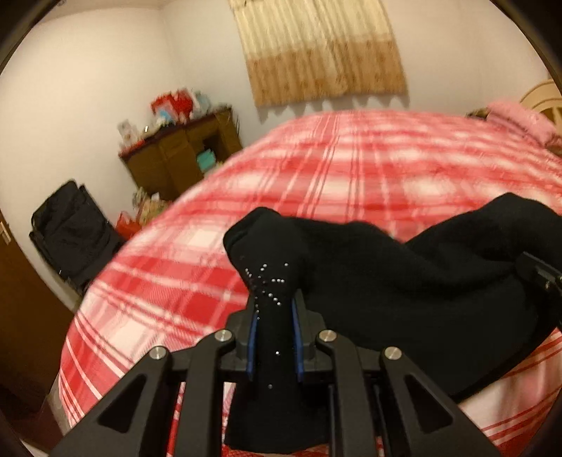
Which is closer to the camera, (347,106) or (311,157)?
(311,157)

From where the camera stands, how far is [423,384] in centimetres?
4.5

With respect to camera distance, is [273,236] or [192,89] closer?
[273,236]

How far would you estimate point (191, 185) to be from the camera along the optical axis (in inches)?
65.41

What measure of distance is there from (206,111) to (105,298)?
218.3 cm

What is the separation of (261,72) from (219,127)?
723mm

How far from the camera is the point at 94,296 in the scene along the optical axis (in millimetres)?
218

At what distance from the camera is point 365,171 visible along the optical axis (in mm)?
345

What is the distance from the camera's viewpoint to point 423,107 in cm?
139.2

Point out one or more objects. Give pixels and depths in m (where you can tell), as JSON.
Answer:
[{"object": "red plaid bed", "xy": [351, 169], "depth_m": 0.358}, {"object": "black folding chair", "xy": [70, 232]}, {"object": "cluttered wooden desk", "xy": [183, 162], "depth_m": 1.550}]

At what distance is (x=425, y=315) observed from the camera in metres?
0.105

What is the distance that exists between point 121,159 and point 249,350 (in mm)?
2072

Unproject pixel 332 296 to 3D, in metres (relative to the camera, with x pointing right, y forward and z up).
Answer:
(0.035, 0.123, -0.034)

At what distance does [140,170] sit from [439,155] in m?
1.885

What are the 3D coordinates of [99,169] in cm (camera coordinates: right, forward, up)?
(-145.5, 127.7, 58.0)

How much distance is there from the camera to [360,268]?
12.8cm

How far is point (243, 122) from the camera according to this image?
2098 millimetres

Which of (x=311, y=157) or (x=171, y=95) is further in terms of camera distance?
(x=171, y=95)
